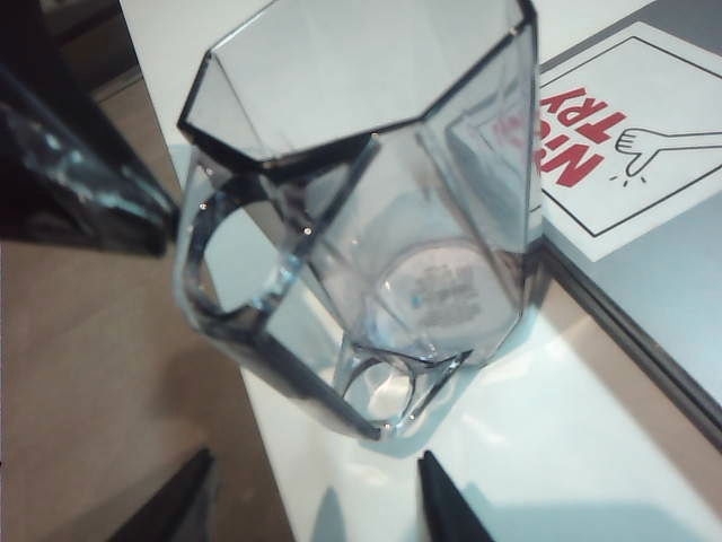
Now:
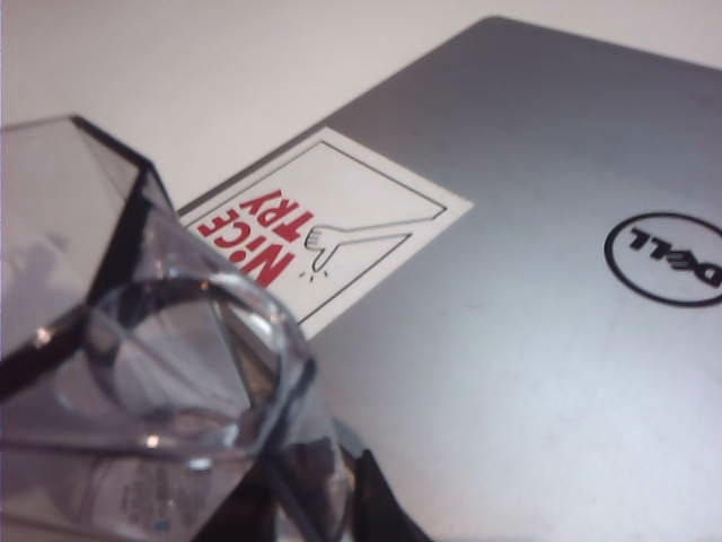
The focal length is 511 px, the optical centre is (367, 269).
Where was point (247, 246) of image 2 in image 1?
[547, 145]
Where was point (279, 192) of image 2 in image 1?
[582, 90]
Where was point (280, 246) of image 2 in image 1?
[586, 147]
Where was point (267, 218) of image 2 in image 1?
[569, 117]
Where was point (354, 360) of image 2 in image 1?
[681, 273]
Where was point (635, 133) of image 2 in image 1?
out of view
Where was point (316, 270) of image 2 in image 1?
[631, 175]
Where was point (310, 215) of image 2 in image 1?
[622, 116]
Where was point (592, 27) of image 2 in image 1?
out of view
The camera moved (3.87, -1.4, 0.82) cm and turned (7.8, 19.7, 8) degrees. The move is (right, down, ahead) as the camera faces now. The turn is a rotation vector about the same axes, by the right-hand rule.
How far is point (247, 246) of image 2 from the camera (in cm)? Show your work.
In image 1: (547, 145)
Lens distortion: small
With the camera's turn undone = (547, 145) rotated by (-7.8, -19.7, -8) degrees = (350, 211)
Shift in x = 350 - 247 = 103 px
Pixels from centre = 350 - 367 = -17 px
Depth = (focal length * move right - pixels from centre * move ahead) / shift = (511 * 3.87 - (-17) * 0.82) / 103 = (1977.57 - (-13.94)) / 103 = 1991.51 / 103 = 19.3 cm
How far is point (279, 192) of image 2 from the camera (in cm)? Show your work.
In image 1: (582, 90)
Lens distortion: small
With the camera's turn undone = (582, 90) rotated by (-7.8, -19.7, -8) degrees = (372, 161)
Shift in x = 372 - 279 = 93 px
Pixels from centre = 372 - 367 = 5 px
Depth = (focal length * move right - pixels from centre * move ahead) / shift = (511 * 3.87 - 5 * 0.82) / 93 = (1977.57 - 4.1) / 93 = 1973.47 / 93 = 21.2 cm
